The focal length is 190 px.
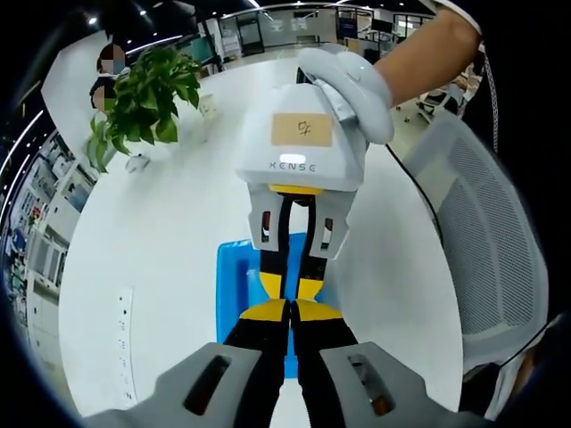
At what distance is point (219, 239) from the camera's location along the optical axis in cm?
29.8

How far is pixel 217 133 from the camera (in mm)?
492

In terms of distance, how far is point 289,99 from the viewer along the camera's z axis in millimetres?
74

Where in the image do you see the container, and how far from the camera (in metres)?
[229, 284], 0.227 metres

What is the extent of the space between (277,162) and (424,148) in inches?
14.60

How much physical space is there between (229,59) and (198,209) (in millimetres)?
6096

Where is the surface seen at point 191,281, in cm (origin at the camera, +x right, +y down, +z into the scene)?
(-15.8, 10.6, 26.0)

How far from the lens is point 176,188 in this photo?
384 mm

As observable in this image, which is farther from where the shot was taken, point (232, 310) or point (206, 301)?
point (206, 301)

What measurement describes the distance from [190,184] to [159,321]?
297 millimetres

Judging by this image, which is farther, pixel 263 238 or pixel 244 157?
pixel 263 238

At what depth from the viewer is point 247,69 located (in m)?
1.01

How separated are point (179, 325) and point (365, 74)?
34.8 centimetres

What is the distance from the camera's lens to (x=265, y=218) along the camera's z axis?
156 millimetres

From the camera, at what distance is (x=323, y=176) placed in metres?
0.08

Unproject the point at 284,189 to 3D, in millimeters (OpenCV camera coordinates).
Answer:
(-3, -12, 91)

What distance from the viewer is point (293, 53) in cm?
350.7

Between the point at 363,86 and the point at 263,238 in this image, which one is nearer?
the point at 363,86

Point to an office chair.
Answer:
[481,224]
